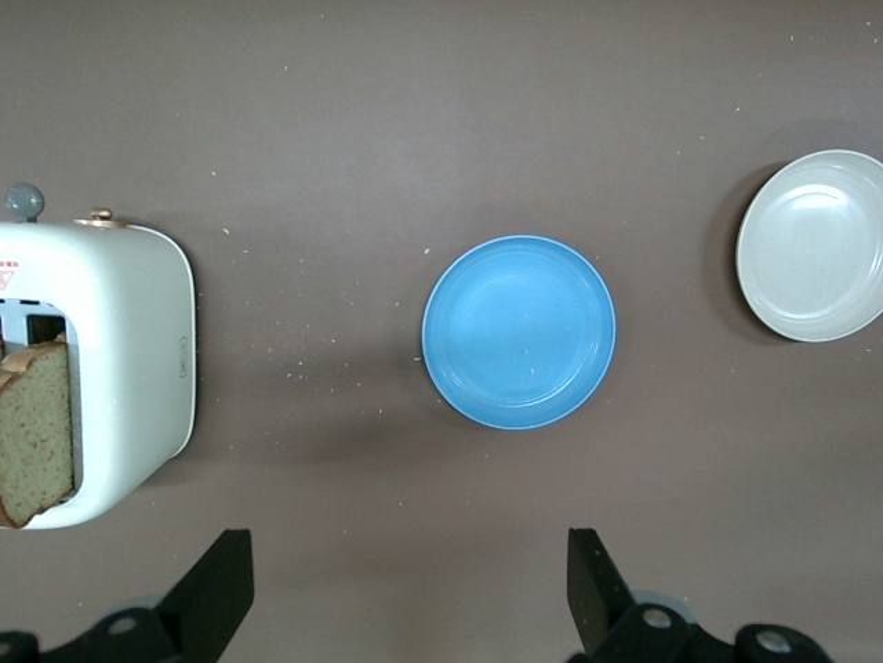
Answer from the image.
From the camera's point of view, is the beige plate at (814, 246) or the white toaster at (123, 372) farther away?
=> The beige plate
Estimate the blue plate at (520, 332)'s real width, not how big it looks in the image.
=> 7.9in
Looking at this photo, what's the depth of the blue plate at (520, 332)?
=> 21.9in
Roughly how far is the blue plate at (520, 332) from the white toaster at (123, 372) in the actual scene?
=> 14.1in
